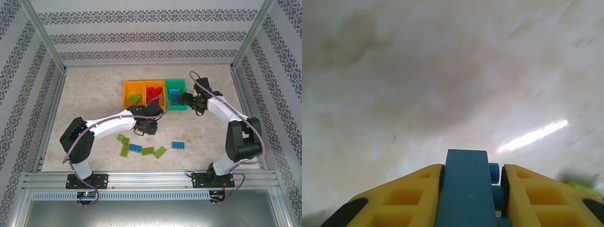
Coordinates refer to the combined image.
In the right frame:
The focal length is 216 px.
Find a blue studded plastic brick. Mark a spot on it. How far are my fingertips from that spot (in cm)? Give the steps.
Where the fingertips would meet: pixel (474, 176), depth ≈ 9.4 cm
Blue studded plastic brick: pixel (465, 183), depth ≈ 7.6 cm
Forward = object depth - fingertip depth = 7.6 - 9.4 = -1.8 cm
Right of the fingertips ≈ -0.3 cm
Down from the fingertips ≈ -0.4 cm
Total distance = sqrt(forward^2 + right^2 + down^2) = sqrt((-1.8)^2 + (-0.3)^2 + (-0.4)^2) = 1.9 cm
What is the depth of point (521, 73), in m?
0.157
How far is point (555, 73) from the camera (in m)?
0.160
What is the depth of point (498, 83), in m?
0.156
